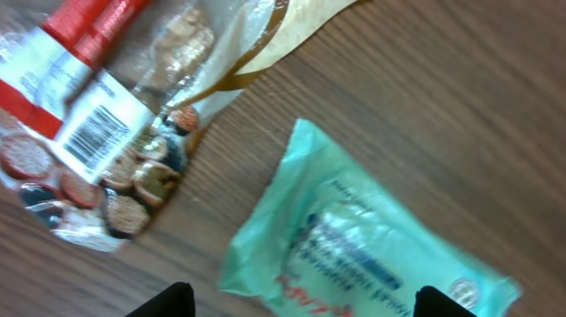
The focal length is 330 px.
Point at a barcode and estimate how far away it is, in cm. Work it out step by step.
Location: (99, 135)
Endpoints: (78, 158), (115, 118)
Size in the image = sqrt((115 - 78)^2 + (158 - 118)^2) = 54 px
Actual size: about 2.2 cm
Depth = focal length * actual size / size in the image = 330 * 2.2 / 54 = 13.4 cm
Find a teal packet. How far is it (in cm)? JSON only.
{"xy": [334, 253], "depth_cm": 14.9}
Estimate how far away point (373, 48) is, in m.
0.17
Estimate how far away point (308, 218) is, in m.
0.15
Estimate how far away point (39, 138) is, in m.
0.13
